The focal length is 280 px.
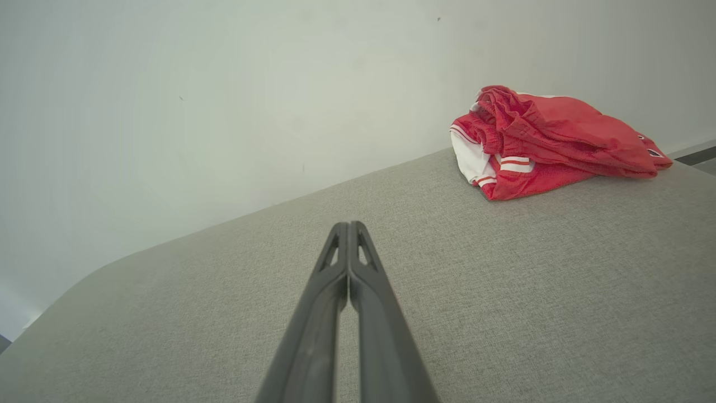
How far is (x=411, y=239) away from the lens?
289mm

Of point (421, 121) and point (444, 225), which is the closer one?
point (444, 225)

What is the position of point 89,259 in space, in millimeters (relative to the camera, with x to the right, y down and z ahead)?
(-796, 177, 788)

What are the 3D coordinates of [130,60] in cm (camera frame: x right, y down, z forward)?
(-47.2, -29.0, 55.2)

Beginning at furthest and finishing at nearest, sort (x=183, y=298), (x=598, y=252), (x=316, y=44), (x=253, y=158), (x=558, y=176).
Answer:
(x=253, y=158) > (x=316, y=44) > (x=183, y=298) > (x=558, y=176) > (x=598, y=252)

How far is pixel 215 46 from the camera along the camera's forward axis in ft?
1.79

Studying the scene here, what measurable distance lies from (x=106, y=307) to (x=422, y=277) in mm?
450

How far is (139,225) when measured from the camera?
732 mm

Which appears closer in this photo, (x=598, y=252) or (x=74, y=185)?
(x=598, y=252)

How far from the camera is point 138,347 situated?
0.29 meters

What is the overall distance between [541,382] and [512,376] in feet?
0.05

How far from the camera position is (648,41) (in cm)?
54.8

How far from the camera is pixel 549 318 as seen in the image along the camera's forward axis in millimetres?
187

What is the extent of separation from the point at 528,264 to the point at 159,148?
75.1 centimetres

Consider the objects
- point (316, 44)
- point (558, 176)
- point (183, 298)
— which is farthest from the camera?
point (316, 44)

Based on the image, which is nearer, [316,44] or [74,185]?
[316,44]

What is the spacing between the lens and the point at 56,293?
33.73 inches

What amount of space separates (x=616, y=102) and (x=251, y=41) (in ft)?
2.67

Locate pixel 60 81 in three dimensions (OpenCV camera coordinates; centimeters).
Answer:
(-65.1, -25.9, 56.6)

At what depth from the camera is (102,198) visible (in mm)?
695

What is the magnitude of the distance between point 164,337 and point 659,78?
1.03 metres

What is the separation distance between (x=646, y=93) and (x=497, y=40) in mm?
393

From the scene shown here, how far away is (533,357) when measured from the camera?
0.17 meters
